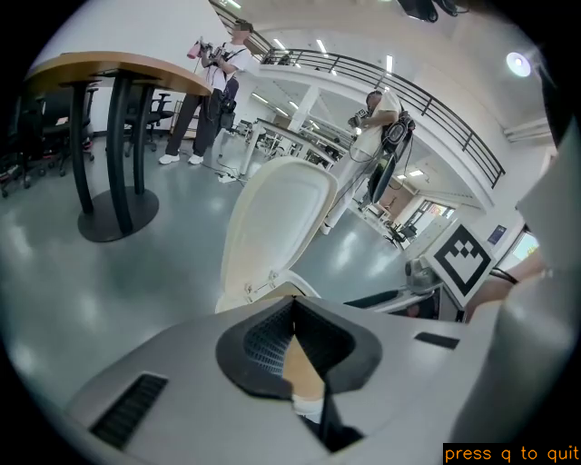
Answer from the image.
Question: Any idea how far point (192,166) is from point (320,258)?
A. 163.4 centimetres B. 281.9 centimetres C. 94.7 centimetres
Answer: A

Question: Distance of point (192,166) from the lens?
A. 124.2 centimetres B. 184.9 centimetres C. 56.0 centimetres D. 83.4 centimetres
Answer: A

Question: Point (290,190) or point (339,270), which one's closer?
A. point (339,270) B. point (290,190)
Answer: B

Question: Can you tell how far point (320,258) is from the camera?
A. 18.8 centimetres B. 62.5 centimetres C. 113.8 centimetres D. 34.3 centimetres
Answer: C

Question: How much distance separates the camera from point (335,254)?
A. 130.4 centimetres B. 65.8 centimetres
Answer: A

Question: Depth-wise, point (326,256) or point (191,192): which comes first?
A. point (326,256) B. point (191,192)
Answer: B

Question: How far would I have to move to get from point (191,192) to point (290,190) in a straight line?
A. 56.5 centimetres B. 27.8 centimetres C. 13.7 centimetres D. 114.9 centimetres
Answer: D

